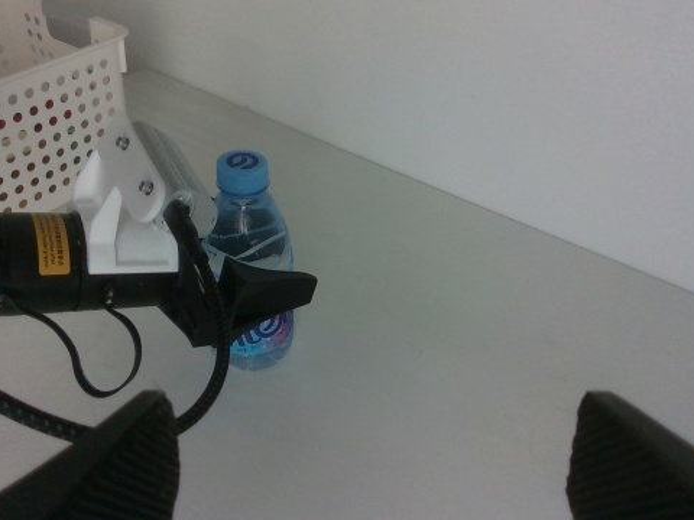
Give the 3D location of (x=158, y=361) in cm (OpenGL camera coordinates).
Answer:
(-13.9, -7.5, -48.4)

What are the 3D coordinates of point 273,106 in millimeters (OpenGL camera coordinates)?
(-85, 180, -765)

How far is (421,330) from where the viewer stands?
52.3 centimetres

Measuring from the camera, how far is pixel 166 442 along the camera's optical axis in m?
0.11

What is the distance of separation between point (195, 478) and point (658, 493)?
36.6 cm

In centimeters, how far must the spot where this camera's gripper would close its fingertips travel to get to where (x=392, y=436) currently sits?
33.7

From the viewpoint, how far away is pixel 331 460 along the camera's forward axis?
0.43 m

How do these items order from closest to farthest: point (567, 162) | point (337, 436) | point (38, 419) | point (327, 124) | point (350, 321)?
point (38, 419) < point (337, 436) < point (350, 321) < point (567, 162) < point (327, 124)

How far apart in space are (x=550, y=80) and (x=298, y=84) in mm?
286

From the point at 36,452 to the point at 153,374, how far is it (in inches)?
3.53

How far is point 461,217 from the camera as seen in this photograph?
64.6 cm

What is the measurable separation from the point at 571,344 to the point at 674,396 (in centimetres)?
7.9

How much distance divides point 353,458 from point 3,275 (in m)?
0.24

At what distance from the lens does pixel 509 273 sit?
583 millimetres

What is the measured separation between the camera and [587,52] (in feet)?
1.70

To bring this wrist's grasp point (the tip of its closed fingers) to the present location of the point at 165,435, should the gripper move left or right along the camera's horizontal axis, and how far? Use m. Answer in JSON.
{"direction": "left", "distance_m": 0.036}

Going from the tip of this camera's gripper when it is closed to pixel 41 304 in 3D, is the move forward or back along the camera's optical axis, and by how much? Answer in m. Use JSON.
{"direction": "forward", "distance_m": 0.226}

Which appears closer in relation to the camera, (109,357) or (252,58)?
(109,357)

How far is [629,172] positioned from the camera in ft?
1.81

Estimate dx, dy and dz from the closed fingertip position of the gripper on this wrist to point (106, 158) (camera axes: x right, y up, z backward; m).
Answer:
(-0.134, 0.085, -0.229)

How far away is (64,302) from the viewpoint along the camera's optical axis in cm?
35.2

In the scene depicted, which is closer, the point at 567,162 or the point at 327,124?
the point at 567,162

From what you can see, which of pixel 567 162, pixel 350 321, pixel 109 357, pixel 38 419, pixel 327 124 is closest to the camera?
pixel 38 419

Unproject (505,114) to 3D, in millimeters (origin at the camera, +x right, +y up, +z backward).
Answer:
(143, 131, -591)

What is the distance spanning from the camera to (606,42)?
0.51m

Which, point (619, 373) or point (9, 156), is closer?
point (619, 373)

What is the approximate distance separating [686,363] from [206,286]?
0.38m
